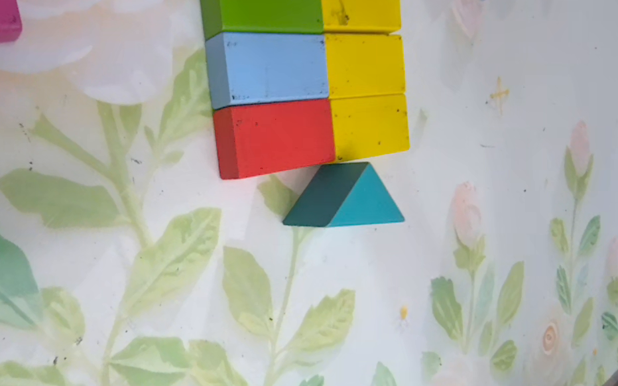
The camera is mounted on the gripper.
Operator: Which is closer to the camera if you compare pixel (450, 320) and pixel (161, 137)?
Robot: pixel (161, 137)
Operator: please estimate depth for pixel (420, 352)
Use m. Round it.
Robot: 0.31 m
Operator: In this image, which is closer: pixel (492, 69) or pixel (308, 78)?
Robot: pixel (308, 78)
Operator: How far does the camera sit from pixel (264, 351), in m? Round it.
Robot: 0.22 m
Operator: Quick sanity check: pixel (75, 249) more than 0.06 m out from the camera?
Robot: yes
Operator: Q: distance between pixel (75, 249) and pixel (264, 351), in m? Round it.
Robot: 0.11 m
